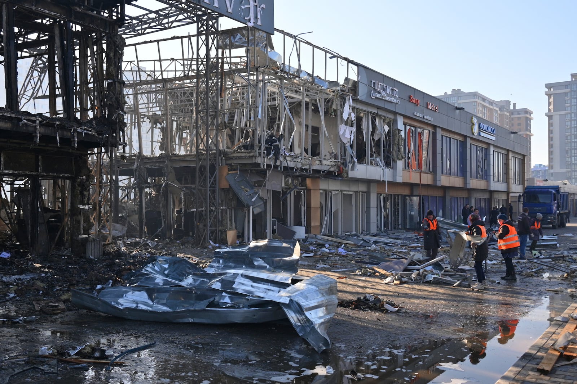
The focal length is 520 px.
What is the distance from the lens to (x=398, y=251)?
68.9 feet

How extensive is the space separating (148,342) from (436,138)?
3384cm

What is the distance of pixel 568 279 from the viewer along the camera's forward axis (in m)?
13.8

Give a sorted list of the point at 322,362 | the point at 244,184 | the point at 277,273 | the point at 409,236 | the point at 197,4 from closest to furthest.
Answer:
the point at 322,362
the point at 277,273
the point at 197,4
the point at 244,184
the point at 409,236

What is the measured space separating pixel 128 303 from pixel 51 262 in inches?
251

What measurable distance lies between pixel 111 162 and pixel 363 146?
55.1ft

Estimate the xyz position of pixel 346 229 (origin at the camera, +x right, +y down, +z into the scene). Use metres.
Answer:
(3.22, 2.08, 29.33)

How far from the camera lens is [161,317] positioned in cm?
834

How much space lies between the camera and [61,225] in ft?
51.3

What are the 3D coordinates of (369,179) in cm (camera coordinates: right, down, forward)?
(458, -73, 2955)

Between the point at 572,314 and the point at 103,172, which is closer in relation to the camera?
the point at 572,314

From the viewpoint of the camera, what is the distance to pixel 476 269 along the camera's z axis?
12.4m

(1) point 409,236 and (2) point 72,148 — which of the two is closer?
(2) point 72,148

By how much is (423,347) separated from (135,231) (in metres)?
19.6

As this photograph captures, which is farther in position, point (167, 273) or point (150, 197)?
point (150, 197)

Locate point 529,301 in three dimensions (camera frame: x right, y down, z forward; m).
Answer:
(4.97, 2.25, 10.80)

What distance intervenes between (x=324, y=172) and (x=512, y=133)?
3684 cm

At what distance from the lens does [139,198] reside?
2358 centimetres

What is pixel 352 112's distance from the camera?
1101 inches

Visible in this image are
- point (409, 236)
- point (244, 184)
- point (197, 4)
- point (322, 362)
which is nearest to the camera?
point (322, 362)

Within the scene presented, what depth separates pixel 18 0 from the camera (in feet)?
43.1

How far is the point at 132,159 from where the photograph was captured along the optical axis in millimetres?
24219

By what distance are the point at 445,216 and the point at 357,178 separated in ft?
49.4
